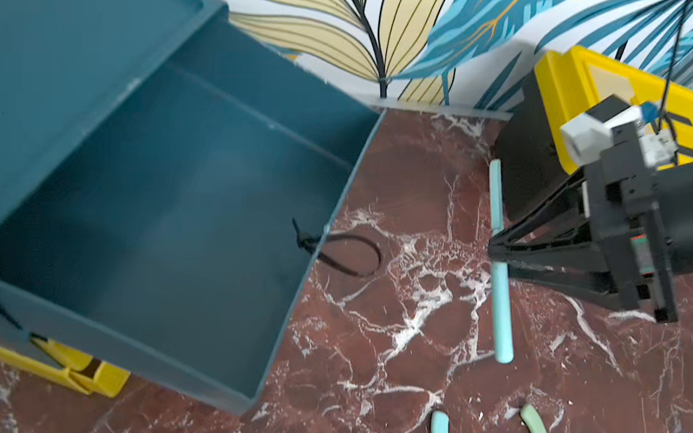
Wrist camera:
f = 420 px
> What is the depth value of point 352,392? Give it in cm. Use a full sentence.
Point 352,392 lies at roughly 39.9 cm from the camera.
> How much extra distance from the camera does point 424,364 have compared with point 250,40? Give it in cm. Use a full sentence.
The difference in camera distance, point 424,364 minus point 250,40, is 14.9 cm.
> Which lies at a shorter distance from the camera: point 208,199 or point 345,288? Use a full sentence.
Measured from the camera, the closer of point 208,199 and point 345,288 is point 208,199.
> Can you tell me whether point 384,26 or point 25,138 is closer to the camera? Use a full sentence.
Between point 384,26 and point 25,138, the one closer to the camera is point 25,138.
